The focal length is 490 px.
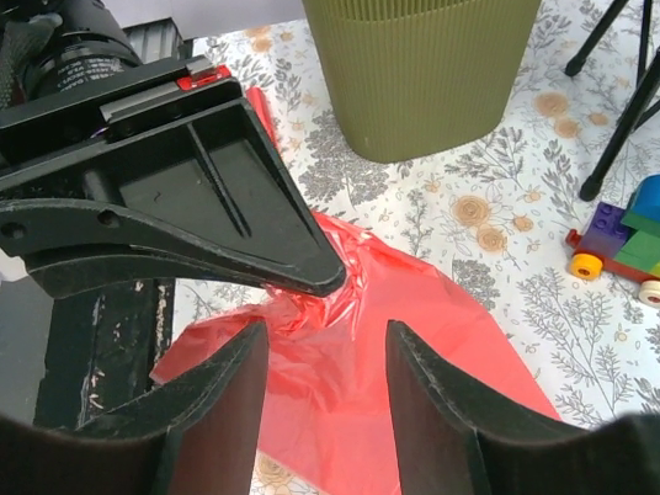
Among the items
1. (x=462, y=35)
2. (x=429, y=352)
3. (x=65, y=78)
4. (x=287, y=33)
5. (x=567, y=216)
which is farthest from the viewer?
(x=287, y=33)

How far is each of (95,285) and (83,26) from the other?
0.385ft

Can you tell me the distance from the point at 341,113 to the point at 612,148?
0.913 feet

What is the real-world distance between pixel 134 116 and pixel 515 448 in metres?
0.16

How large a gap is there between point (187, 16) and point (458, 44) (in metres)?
0.51

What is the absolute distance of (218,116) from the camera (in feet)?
0.59

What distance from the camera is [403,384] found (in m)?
0.11

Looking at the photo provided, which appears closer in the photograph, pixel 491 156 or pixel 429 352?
pixel 429 352

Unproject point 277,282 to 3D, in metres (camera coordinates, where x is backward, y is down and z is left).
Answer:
(-0.162, 0.012, 0.018)

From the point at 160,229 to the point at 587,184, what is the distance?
0.48 m

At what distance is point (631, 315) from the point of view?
1.479 ft

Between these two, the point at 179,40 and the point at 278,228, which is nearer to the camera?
the point at 278,228

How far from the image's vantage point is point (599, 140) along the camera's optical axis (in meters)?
0.55

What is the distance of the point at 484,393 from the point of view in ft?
0.30

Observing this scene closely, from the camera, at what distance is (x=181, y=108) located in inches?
7.00

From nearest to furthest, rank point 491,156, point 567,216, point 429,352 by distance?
point 429,352 → point 567,216 → point 491,156

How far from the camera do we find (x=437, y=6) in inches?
15.57

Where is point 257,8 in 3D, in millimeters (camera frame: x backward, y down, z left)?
(-763, -371, 112)

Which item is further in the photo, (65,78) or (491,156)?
(491,156)

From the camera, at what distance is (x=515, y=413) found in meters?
0.08

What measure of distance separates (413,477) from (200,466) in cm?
4.9

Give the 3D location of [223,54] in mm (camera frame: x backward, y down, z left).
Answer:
(-718, -281, 156)

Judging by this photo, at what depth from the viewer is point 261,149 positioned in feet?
0.60
